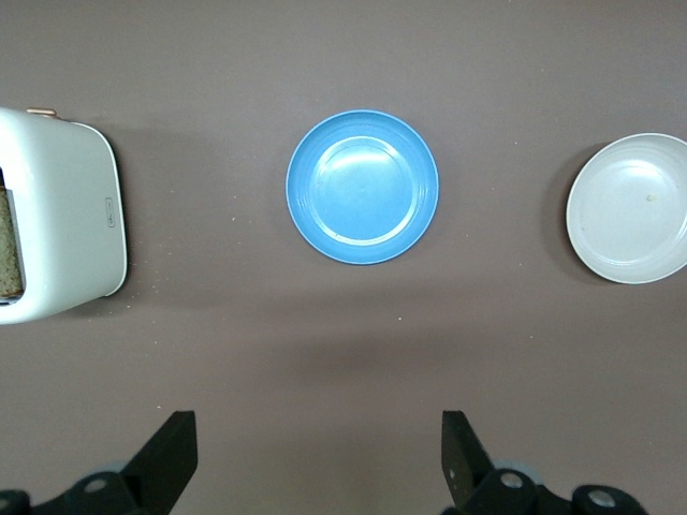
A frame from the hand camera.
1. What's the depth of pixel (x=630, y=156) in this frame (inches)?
Its depth is about 21.6 inches.
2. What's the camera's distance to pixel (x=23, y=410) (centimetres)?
61.9 centimetres.
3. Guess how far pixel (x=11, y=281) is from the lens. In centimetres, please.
I'd estimate 42.0 centimetres.
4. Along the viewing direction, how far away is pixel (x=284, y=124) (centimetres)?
55.3 centimetres.
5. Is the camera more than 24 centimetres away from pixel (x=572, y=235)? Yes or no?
yes
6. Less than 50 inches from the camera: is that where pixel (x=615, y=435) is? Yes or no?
yes
